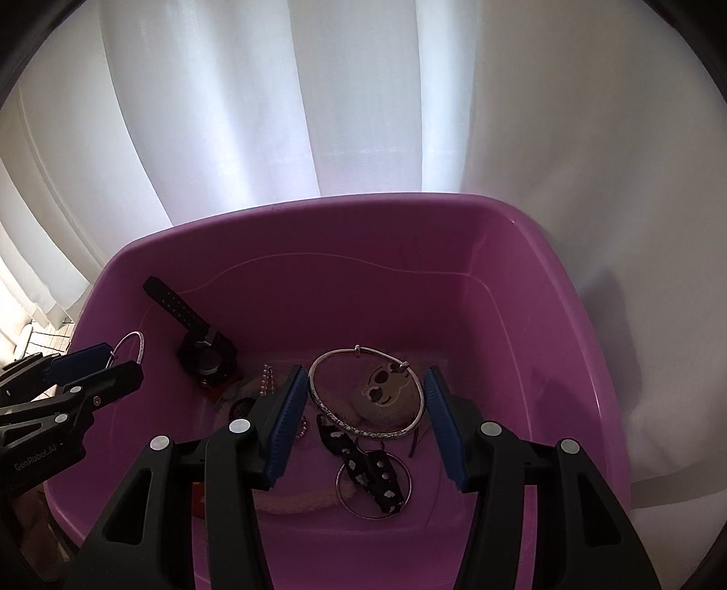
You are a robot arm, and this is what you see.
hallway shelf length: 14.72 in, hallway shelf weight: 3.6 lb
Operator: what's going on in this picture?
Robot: a black gripper with blue pads holds a silver bangle over a purple tub of accessories, with white curtains behind it and another gripper at the left holding a similar ring.
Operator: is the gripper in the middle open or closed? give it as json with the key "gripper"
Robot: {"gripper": "open"}
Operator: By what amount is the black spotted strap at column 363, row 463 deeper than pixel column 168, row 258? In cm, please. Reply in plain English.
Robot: 3.1 centimeters behind.
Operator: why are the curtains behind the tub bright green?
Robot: they're not green, they're white
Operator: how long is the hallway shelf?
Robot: the hallway shelf is 14.72 in long.
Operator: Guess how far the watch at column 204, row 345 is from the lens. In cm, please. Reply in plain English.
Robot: I'd say 26.3 centimeters.
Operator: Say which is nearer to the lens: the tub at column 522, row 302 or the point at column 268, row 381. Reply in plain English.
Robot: The tub is nearer the lens.
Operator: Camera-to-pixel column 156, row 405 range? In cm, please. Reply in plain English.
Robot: Somewhere near 21.1 centimeters.
